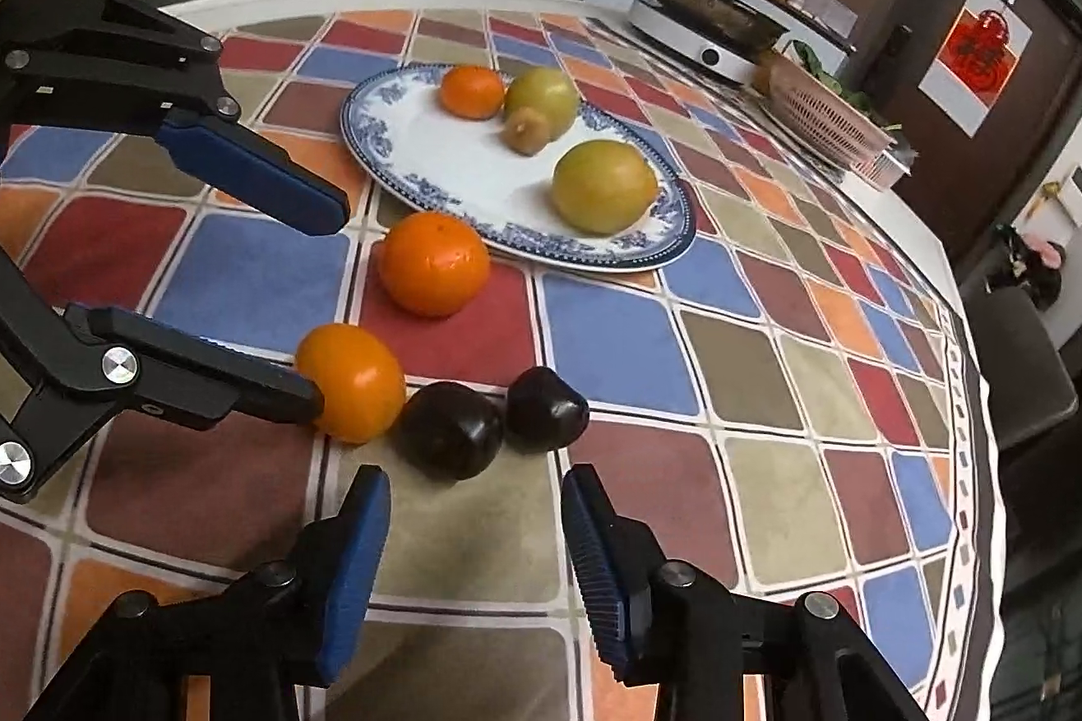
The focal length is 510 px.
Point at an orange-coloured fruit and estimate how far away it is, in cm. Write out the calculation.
Position in the image: (355, 371)
Endpoints: (332, 323), (373, 437)
Size in pixels = sqrt((373 - 332)^2 + (437 - 323)^2) = 121 px
Real size ≈ 3.5 cm
Distance from the camera = focal length * real size / size in pixels = 510 * 3.5 / 121 = 14.8 cm
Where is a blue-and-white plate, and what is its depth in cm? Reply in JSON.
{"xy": [433, 159], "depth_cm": 25.6}
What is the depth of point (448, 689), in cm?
11.3
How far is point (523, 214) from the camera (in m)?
0.247
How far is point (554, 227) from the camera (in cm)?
24.5
